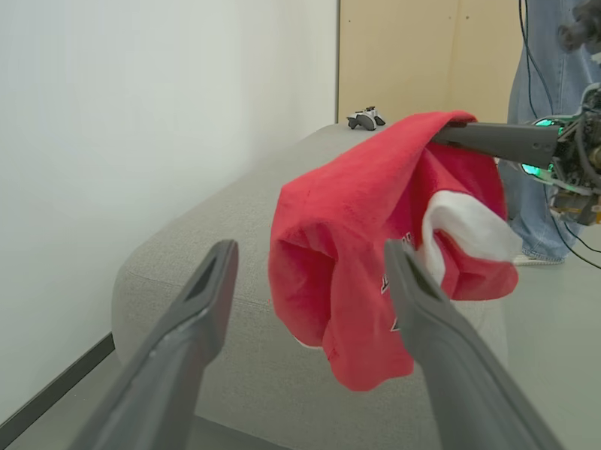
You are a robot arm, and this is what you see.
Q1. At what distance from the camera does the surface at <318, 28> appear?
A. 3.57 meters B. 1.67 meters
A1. B

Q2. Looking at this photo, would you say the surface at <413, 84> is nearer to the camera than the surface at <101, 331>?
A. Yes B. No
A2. B

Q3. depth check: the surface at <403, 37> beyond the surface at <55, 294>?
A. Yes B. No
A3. A

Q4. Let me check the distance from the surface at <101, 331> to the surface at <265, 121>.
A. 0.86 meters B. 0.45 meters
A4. A

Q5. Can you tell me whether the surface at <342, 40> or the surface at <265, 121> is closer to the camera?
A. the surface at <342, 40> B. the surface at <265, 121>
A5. B

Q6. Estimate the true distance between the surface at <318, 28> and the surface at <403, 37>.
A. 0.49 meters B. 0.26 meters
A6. A

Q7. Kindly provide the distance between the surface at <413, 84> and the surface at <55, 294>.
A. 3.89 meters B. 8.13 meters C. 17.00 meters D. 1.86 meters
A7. D

